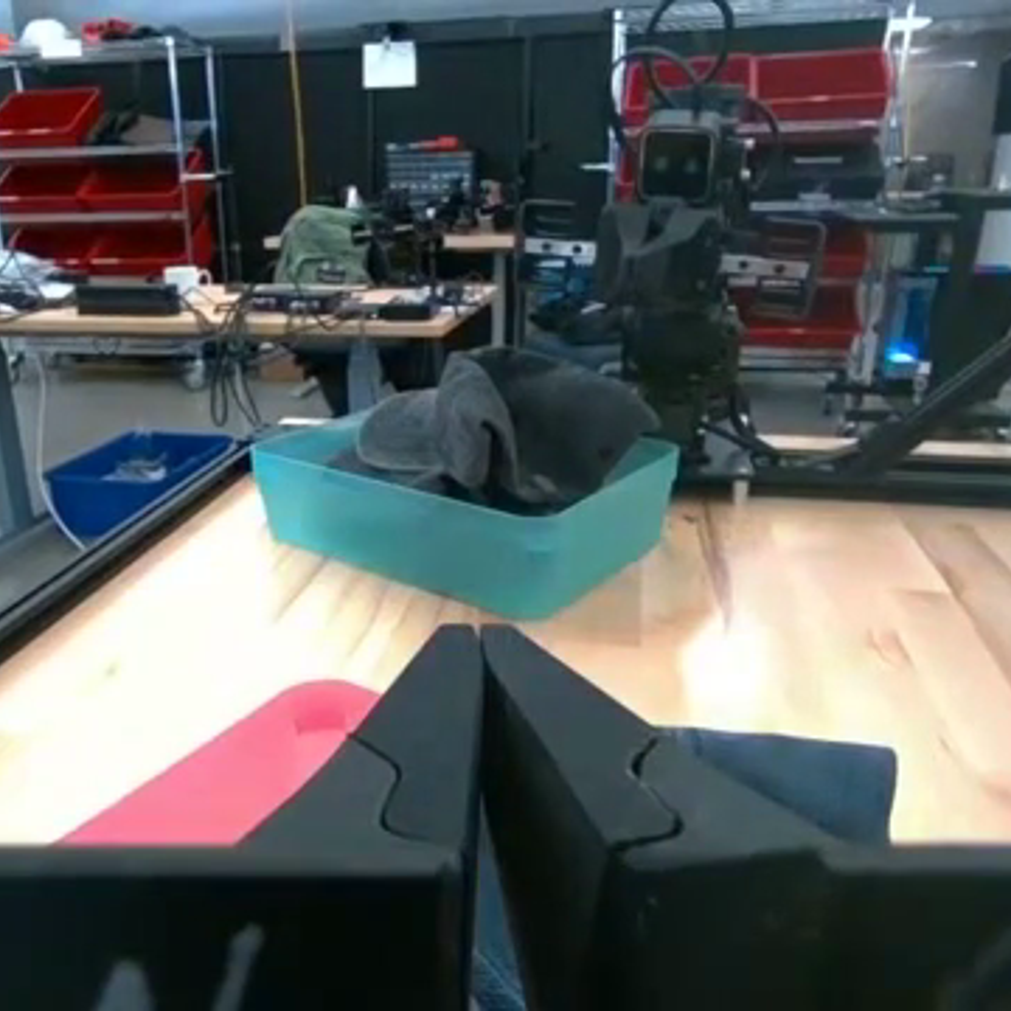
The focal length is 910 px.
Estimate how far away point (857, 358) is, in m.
3.465
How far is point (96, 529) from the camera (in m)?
3.022
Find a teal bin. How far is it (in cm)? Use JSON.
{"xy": [512, 563], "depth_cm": 52.4}
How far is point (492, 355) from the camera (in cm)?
63.2
